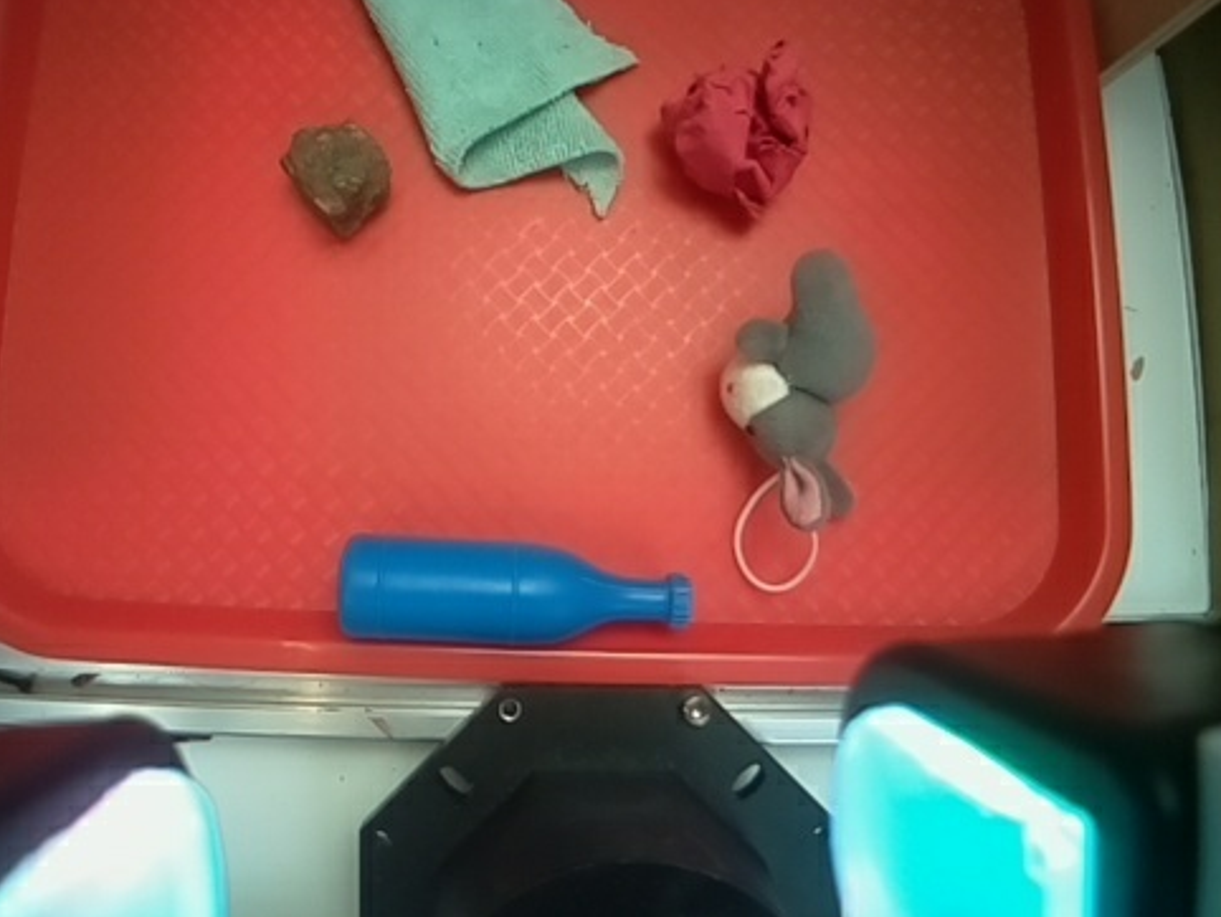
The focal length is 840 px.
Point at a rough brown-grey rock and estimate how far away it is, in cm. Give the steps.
Location: (338, 178)
Endpoints: (303, 130), (378, 213)
Apparent size = sqrt((378 - 303)^2 + (213 - 130)^2) = 112 px
Actual size: about 3.4 cm
Distance from the camera = focal length * actual size / apparent size = 840 * 3.4 / 112 = 25.5 cm
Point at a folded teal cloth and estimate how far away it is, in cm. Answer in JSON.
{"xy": [487, 59], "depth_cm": 27.2}
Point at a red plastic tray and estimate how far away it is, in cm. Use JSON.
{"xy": [272, 472], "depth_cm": 27.4}
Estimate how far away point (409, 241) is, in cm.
28.0
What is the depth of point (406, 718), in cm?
26.6
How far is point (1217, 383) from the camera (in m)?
0.28
